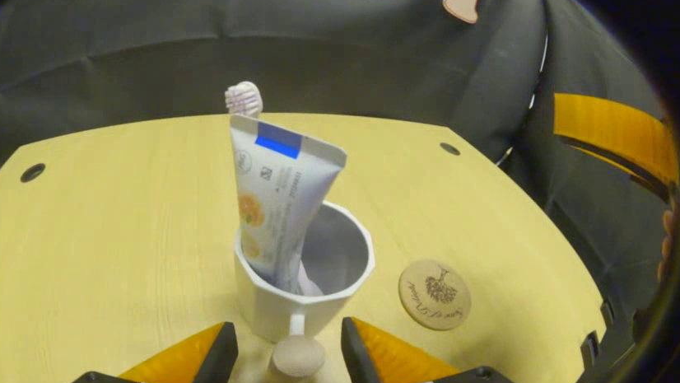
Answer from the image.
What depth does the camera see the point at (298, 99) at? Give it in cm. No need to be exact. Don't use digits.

fifty-nine centimetres

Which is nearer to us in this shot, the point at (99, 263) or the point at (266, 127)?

the point at (266, 127)

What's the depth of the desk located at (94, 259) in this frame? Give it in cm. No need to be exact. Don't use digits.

eighteen centimetres

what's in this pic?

A white cup holding a toothpaste-style tube and a toothbrush on a light wood table, with a round wooden coaster next to it.

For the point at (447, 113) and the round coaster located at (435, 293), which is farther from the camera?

the point at (447, 113)

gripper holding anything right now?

Nothing visibly held, fingers are apart

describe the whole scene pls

A light wood tabletop with a white cup on it, holding a white tube with a blue patch and orange fruit print plus a toothbrush. A round wooden coaster with a dark tree-like design lies to the right of the cup. Orange gripper fingers show at the bottom edge, and dark material surrounds the back of the table.

